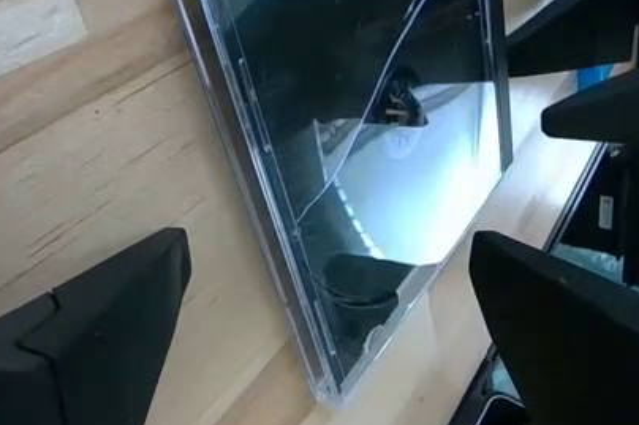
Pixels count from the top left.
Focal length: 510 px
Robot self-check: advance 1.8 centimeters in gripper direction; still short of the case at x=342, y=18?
Yes.
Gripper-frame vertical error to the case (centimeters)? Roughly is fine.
up by 5
